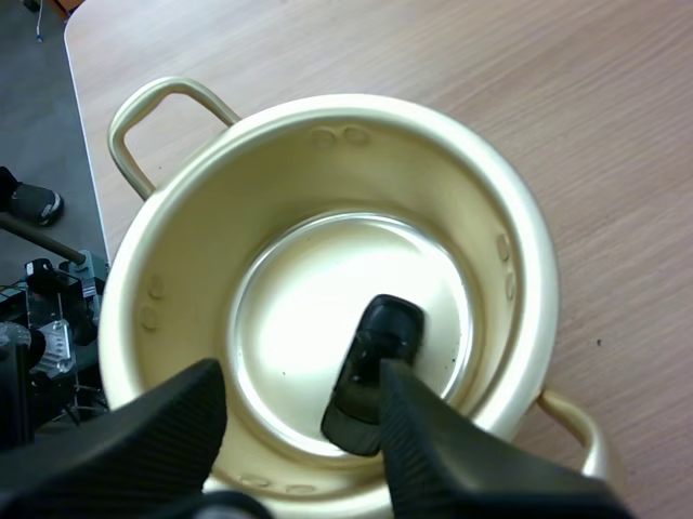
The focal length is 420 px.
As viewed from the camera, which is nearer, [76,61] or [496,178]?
[496,178]

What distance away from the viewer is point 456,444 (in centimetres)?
6.8

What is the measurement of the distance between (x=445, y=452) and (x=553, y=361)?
0.142 m

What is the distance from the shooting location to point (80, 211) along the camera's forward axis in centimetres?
128.7

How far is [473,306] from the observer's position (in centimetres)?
19.0

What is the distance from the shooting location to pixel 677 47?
233 millimetres

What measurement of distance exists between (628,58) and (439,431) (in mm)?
263

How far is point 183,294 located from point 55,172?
1509 millimetres

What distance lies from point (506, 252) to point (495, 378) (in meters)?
0.044

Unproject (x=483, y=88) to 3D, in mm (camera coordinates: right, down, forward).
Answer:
(81, -106, 250)

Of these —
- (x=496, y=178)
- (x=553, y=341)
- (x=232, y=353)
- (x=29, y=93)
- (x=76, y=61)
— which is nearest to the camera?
(x=553, y=341)

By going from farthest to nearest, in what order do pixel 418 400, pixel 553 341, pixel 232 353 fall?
pixel 232 353 → pixel 553 341 → pixel 418 400

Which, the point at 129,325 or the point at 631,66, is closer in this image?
the point at 129,325

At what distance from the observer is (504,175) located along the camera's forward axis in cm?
14.3

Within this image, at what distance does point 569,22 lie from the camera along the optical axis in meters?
0.256

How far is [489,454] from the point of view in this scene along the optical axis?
0.064 m

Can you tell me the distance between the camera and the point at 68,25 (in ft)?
1.243

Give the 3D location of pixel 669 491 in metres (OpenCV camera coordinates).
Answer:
(0.122, 0.087, 0.159)

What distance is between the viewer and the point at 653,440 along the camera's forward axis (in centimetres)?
16.6

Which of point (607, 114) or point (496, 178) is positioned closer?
point (496, 178)

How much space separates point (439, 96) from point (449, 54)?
0.035 m

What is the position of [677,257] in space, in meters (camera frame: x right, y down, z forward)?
(0.151, -0.003, 0.191)

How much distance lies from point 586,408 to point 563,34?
21.9cm
